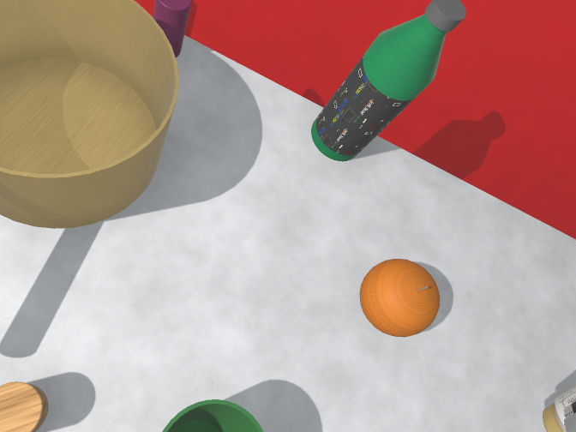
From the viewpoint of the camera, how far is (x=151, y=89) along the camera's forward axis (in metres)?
0.462

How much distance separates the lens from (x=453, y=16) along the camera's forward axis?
38.5cm

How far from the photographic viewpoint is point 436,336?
519 mm

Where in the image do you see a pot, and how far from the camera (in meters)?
(33, 109), 0.443 meters

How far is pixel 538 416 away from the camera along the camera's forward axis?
528mm

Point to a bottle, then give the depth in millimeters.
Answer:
(385, 81), 434 millimeters

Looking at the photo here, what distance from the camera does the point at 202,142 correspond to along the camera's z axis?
0.502 m

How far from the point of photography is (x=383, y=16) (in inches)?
28.54

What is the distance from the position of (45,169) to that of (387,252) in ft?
1.229

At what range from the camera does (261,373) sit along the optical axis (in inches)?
17.10

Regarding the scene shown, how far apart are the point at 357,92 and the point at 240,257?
205mm

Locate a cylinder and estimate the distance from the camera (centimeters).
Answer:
(14, 409), 31.9 centimeters

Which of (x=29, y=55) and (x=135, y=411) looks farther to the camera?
(x=29, y=55)

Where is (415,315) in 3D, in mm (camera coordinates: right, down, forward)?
(120, 94, 440)

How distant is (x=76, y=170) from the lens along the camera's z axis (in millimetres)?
436

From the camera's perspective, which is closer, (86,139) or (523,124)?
(86,139)

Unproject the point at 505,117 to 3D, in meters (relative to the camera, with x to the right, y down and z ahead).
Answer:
(0.377, -0.172, 0.822)

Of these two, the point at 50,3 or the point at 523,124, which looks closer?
the point at 50,3

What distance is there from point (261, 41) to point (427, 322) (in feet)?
1.969

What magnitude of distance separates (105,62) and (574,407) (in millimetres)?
563
